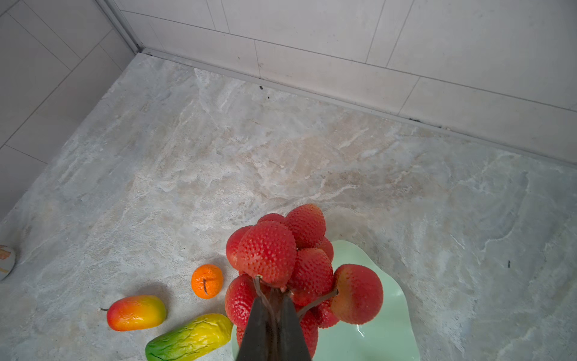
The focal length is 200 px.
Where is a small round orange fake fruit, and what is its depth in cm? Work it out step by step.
Pixel: (207, 280)
Edges: (191, 281), (223, 281)
Span in the image = 223 - 191 = 32 px
Actual span: about 4.8 cm
Distance = focal length * actual span / span in the image = 200 * 4.8 / 32 = 30.0 cm
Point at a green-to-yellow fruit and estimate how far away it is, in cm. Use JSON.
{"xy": [197, 339], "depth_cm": 28.3}
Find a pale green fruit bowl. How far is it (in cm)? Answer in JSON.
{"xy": [381, 340], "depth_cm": 26.8}
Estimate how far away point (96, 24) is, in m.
0.521
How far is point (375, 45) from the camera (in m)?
0.348
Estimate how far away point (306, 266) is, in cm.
9.6
